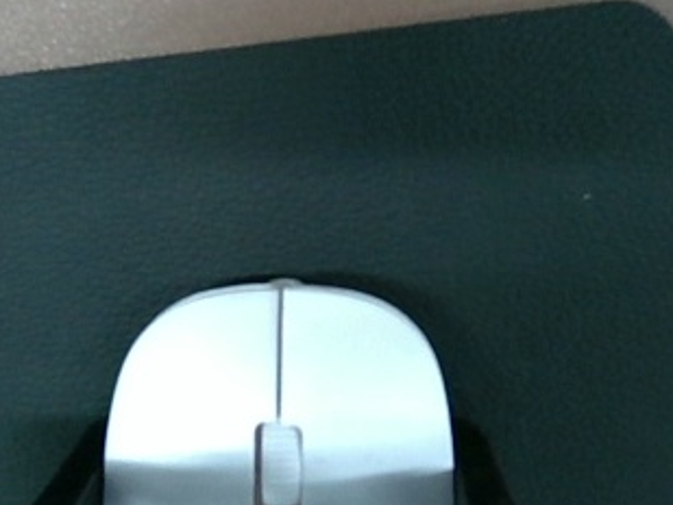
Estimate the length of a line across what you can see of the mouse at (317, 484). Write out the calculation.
Real span ≈ 5.7 cm
Edge pixels: (105, 484), (451, 484)
Span in the image = 451 − 105 = 346 px
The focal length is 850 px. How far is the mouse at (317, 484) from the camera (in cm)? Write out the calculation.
Depth = focal length × real span / span in the image = 850 × 5.7 / 346 = 14.0 cm
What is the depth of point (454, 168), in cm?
14.7
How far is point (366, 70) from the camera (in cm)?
14.4
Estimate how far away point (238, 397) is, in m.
0.14
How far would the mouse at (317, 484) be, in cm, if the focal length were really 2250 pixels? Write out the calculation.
Depth = focal length × real span / span in the image = 2250 × 5.7 / 346 = 37.1 cm
